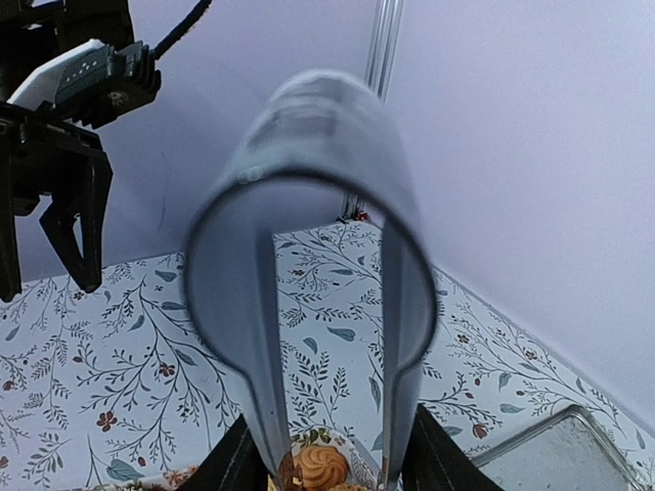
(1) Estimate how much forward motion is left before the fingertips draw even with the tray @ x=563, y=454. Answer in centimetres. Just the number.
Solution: 6.5
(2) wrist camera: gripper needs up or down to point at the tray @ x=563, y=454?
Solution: down
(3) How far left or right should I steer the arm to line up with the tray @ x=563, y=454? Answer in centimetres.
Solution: right 22.1
